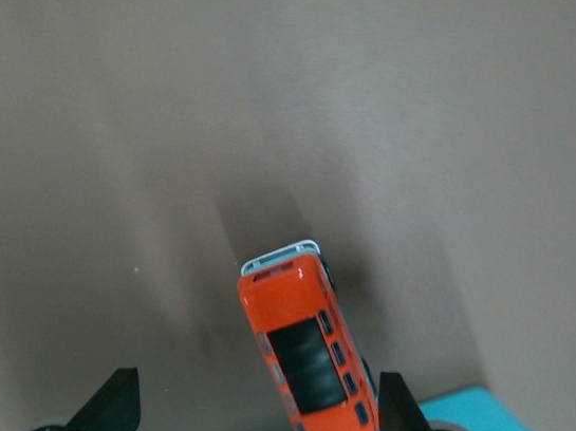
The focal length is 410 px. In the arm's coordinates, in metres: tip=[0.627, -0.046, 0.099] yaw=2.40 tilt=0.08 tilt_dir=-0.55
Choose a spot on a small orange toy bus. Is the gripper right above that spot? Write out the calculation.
Small orange toy bus: at (285, 288)
Going straight down, the gripper lands at: (275, 337)
Error right in the picture ≈ 0.006 m
Error up in the picture ≈ 0.026 m
Picture right, in the arm's axes = (cos(yaw), sin(yaw)) = (cos(2.40), sin(2.40)) = (-0.737, 0.675)
Picture up, in the arm's axes = (-sin(yaw), cos(yaw)) = (-0.675, -0.737)
Move = error right × picture right + error up × picture up = 0.006 × (-0.737, 0.675) + 0.026 × (-0.675, -0.737) = (-0.022, -0.015) m
New position = tip + move = (0.627, -0.046) + (-0.022, -0.015) = (0.605, -0.061) m
Distance to move = √((-0.022)² + (-0.015)²) = 0.027 m
Lined up (within 0.02 m)? 0.027 ≥ 0.02, so no
